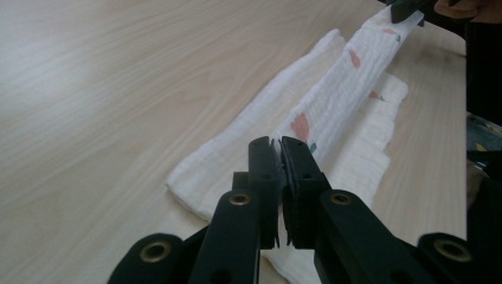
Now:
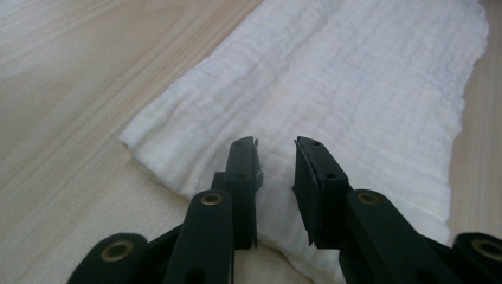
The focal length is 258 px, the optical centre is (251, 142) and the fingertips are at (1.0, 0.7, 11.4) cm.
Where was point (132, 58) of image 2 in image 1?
[176, 133]
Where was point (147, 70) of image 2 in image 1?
[185, 141]
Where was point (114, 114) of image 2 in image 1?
[165, 170]
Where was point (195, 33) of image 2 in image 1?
[217, 114]
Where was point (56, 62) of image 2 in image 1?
[130, 137]
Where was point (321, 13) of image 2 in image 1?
[296, 92]
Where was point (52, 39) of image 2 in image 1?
[127, 122]
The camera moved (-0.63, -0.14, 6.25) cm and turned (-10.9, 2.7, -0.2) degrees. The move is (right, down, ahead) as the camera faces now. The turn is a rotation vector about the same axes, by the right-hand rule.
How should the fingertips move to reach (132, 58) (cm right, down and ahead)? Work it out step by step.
In image 1: (176, 133)
Lens distortion: small
Without the rotation = (176, 133) rotated by (10.9, -2.7, 0.2) degrees = (161, 82)
Parallax in x = 161 - 132 = 29 px
Pixels from centre = 161 - 251 = -90 px
Depth = (focal length * move right - pixels from centre * move ahead) / parallax = (258 * (-0.63) - (-90) * 6.25) / 29 = (-162.54 - (-562.5)) / 29 = 399.96 / 29 = 13.8 cm
Right of the camera = (x - centre x) * depth / focal length = (132 - 251) * 13.8 / 258 = -6.4 cm
Down from the camera = (y - centre y) * depth / focal length = (58 - 142) * 13.8 / 258 = -4.5 cm
From the fingertips = (right, down, depth) - fingertips = (-6.4, -4.5, 13.8) - (1.0, 0.7, 11.4) = (-7.4, -5.2, 2.4) cm
Would the fingertips close on that exact spot? no
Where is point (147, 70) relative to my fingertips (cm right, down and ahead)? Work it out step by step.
In image 1: (185, 141)
Lens distortion: small
Without the rotation = (185, 141) rotated by (10.9, -2.7, 0.2) degrees = (171, 91)
Parallax in x = 171 - 147 = 24 px
Pixels from centre = 171 - 251 = -80 px
Depth = (focal length * move right - pixels from centre * move ahead) / parallax = (258 * (-0.63) - (-80) * 6.25) / 24 = (-162.54 - (-500)) / 24 = 337.46 / 24 = 14.1 cm
Right of the camera = (x - centre x) * depth / focal length = (147 - 251) * 14.1 / 258 = -5.7 cm
Down from the camera = (y - centre y) * depth / focal length = (70 - 142) * 14.1 / 258 = -3.9 cm
From the fingertips = (right, down, depth) - fingertips = (-5.7, -3.9, 14.1) - (1.0, 0.7, 11.4) = (-6.7, -4.6, 2.7) cm
Would the fingertips close on that exact spot? no
